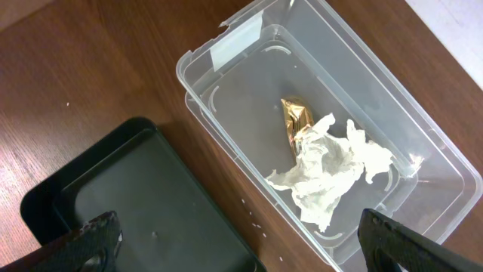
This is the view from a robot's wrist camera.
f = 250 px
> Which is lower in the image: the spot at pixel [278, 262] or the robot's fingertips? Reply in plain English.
In the image, the spot at pixel [278, 262] appears lower than the robot's fingertips.
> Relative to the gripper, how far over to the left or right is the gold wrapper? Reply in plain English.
I'd say 7.5 centimetres to the right.
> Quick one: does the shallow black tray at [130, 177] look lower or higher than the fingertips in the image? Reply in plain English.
The shallow black tray at [130, 177] is higher in the image.
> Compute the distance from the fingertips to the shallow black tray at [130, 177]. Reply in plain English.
Roughly 28.6 centimetres.
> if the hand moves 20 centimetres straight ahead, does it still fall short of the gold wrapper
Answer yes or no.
Yes.
